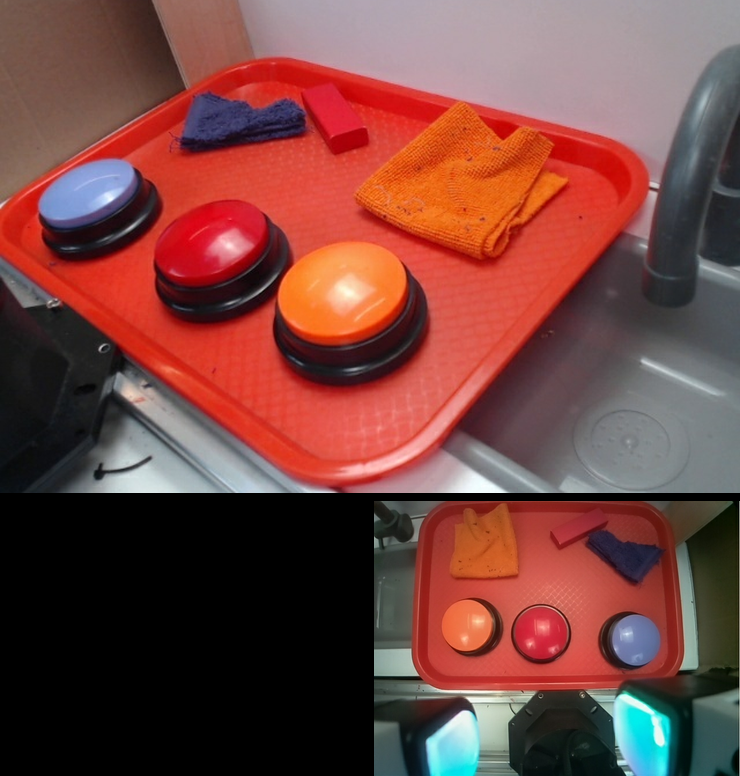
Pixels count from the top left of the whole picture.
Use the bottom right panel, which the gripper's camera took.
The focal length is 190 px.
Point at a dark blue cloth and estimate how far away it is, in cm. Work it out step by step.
Location: (626, 553)
Edge pixels: (590, 533), (651, 568)
Size in the image = sqrt((651 - 590)^2 + (568 - 533)^2) = 70 px
Physical size: about 11.1 cm
Distance = focal length * physical size / size in the image = 190 * 11.1 / 70 = 30.1 cm
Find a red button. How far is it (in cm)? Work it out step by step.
Location: (540, 632)
Edge pixels: (520, 613), (561, 654)
Size in the image = sqrt((561 - 520)^2 + (654 - 613)^2) = 58 px
Physical size: about 8.1 cm
Distance = focal length * physical size / size in the image = 190 * 8.1 / 58 = 26.5 cm
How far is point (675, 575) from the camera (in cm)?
28.6
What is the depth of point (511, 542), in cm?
27.9
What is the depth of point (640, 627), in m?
0.255
